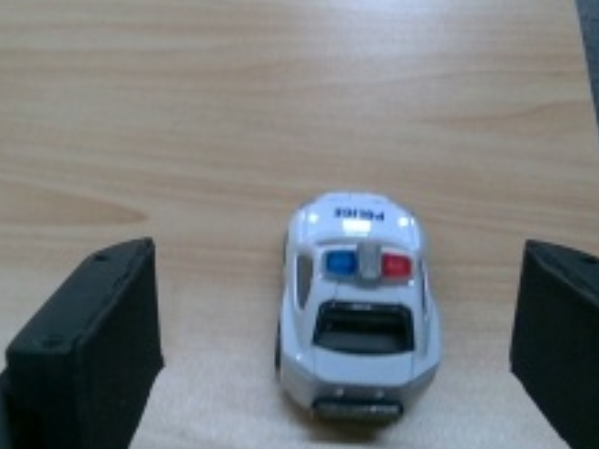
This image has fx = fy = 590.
depth to the point at <483, 53>: 234 mm
line length the point at <240, 53> to the point at <483, 53>: 94 mm
the point at <360, 123> distance to camera: 212 mm
